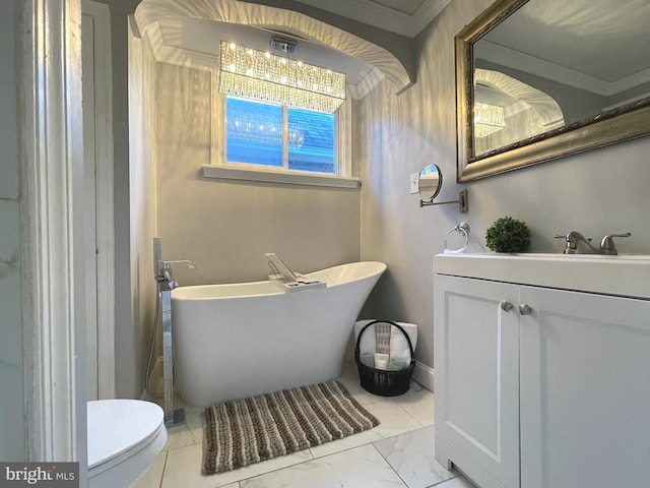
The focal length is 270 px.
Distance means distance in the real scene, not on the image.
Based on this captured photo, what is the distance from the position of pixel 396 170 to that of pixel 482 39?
859mm

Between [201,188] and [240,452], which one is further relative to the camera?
[201,188]

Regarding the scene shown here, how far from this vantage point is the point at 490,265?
868mm

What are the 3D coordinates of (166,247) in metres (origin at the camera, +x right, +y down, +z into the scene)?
(-1.15, 0.03, 1.93)

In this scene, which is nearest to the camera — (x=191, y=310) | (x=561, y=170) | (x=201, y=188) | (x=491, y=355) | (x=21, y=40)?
(x=21, y=40)

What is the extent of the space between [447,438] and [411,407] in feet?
1.58

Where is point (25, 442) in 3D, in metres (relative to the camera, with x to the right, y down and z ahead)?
(-0.32, 0.21, 0.28)

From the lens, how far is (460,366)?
96 centimetres

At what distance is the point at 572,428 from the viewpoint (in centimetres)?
66

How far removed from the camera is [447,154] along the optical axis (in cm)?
154

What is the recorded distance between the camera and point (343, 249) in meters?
2.44

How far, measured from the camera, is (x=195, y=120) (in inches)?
79.7

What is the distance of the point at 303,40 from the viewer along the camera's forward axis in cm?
185

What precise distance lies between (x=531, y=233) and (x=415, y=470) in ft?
3.51

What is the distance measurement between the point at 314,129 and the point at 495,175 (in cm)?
167

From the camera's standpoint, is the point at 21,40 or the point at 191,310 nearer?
the point at 21,40

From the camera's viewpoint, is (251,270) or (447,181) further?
(251,270)

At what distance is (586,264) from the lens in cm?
65

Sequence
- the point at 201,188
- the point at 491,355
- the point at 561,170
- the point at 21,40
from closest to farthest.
the point at 21,40, the point at 491,355, the point at 561,170, the point at 201,188

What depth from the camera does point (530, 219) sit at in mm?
1139

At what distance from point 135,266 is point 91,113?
721 mm

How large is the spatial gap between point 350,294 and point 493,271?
91cm

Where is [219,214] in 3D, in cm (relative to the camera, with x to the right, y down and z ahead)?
(-81, -23, 207)
